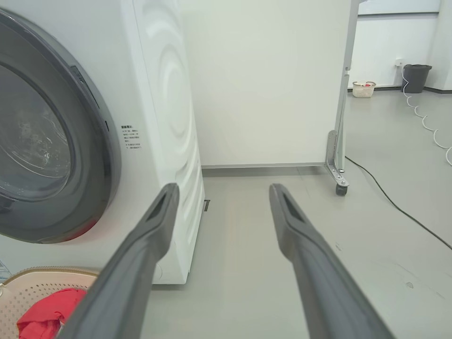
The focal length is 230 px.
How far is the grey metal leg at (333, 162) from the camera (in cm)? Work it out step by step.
True size ≈ 28.0 cm
Endpoints: (328, 134), (341, 195)
Apparent size = √((341 − 328)² + (195 − 134)²) = 62 px
Depth = focal length × true size / apparent size = 230 × 28.0 / 62 = 103.9 cm
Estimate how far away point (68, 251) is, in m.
0.58
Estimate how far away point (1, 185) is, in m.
0.48
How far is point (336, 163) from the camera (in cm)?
108.4
